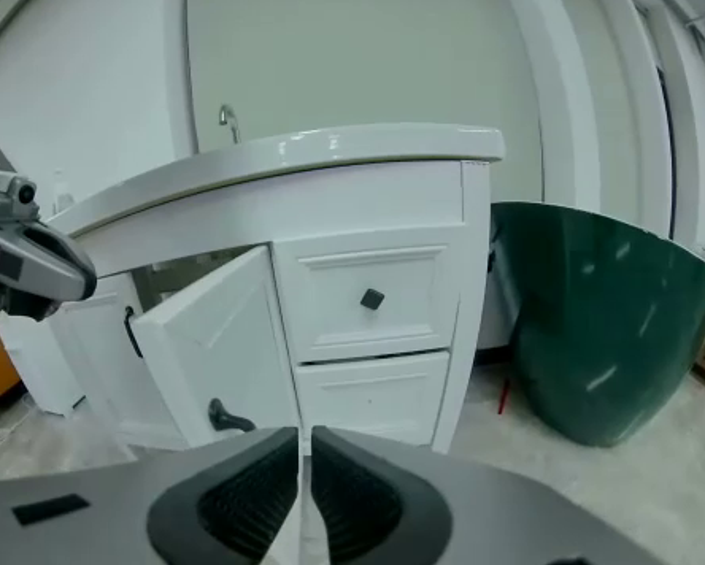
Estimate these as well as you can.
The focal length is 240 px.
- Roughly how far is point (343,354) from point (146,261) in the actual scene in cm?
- 39.4 cm
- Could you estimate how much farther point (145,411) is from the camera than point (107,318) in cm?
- 6.8 cm
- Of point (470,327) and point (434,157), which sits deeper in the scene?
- point (470,327)
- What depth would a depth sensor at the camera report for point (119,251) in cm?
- 31.4 cm
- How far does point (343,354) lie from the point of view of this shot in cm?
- 41.2 cm
